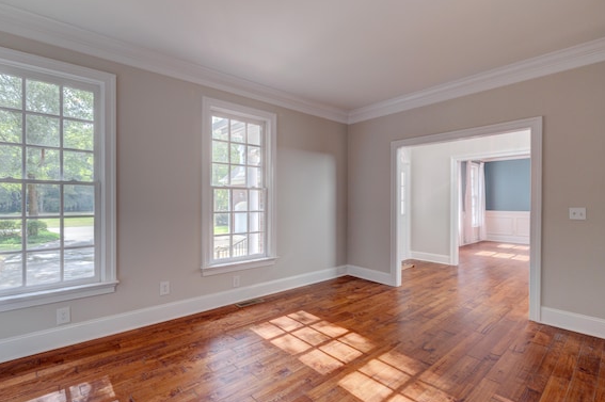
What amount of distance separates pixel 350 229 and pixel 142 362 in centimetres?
359

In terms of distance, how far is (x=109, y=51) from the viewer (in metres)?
2.85

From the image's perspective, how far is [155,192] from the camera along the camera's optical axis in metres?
3.13

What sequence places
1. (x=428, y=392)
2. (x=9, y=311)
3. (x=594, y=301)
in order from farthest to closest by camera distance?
(x=594, y=301) > (x=9, y=311) > (x=428, y=392)

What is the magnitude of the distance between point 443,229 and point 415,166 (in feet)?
5.00

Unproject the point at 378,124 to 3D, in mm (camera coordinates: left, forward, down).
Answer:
(-1195, 4741, -1208)

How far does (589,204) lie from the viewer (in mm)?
2902

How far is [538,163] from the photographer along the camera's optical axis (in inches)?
125

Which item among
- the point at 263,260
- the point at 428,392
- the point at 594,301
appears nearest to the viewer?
the point at 428,392

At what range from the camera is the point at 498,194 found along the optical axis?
32.1 feet

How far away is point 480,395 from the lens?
1.97m

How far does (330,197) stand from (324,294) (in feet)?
5.23

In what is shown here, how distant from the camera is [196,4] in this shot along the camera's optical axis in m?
2.33

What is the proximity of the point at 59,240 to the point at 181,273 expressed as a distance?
1.15 meters

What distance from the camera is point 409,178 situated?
6.65m

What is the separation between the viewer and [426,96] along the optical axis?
13.4ft

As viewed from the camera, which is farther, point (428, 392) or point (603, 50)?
point (603, 50)

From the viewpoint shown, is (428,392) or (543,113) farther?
(543,113)

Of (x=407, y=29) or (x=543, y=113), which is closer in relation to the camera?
(x=407, y=29)

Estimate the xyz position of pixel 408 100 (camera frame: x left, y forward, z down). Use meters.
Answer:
(-1.50, 4.28, -1.42)

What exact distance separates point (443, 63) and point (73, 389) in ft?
14.2

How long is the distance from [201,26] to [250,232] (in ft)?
7.84

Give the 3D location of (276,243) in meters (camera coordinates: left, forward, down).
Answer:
(0.36, 4.20, 0.60)
